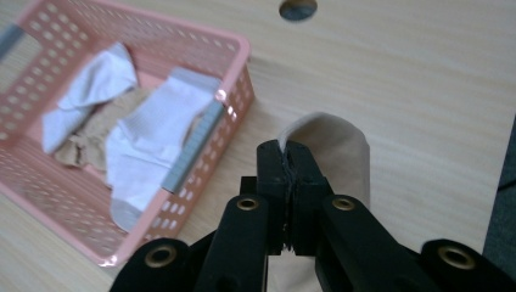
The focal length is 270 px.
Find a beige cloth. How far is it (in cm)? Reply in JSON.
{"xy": [80, 151], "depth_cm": 30.8}
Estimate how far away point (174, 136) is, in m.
0.28
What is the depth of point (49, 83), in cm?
35.1
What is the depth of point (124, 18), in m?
0.29
